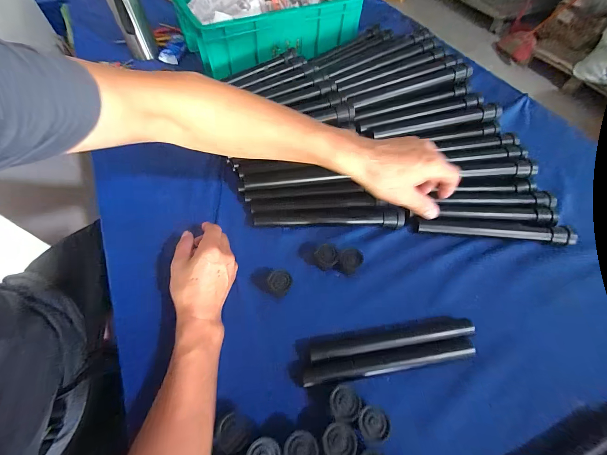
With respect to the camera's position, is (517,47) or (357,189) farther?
(517,47)

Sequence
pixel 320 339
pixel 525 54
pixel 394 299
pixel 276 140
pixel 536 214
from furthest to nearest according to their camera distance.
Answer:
pixel 525 54 → pixel 536 214 → pixel 394 299 → pixel 320 339 → pixel 276 140

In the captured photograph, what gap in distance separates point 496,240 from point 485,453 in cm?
30.0

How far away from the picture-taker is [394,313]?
38.7 cm

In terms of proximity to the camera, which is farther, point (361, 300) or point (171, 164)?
point (171, 164)

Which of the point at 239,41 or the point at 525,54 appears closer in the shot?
the point at 239,41

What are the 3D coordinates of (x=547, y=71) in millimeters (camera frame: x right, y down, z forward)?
(1630, -1042, 1804)

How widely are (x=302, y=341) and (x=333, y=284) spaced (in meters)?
0.095

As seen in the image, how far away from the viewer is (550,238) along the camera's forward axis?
0.434 metres

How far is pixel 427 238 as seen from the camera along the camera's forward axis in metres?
0.450

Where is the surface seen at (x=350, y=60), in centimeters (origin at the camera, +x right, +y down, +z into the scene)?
(10.2, -36.1, 58.4)

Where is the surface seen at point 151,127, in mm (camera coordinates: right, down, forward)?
(-161, -106, 287)

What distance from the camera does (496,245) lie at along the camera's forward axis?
1.464 ft

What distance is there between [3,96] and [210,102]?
0.503ft

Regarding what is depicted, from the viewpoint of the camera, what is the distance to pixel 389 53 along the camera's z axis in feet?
1.907

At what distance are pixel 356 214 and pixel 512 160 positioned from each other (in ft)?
0.980

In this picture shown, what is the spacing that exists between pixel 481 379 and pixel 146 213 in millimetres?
576

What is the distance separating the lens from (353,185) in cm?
49.4

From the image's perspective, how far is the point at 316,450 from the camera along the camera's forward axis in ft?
0.913

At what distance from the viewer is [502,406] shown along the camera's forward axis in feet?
1.080

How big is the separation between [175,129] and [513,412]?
0.517m

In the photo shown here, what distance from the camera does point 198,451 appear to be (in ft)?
0.872

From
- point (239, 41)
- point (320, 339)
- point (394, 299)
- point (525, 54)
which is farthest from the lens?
point (525, 54)
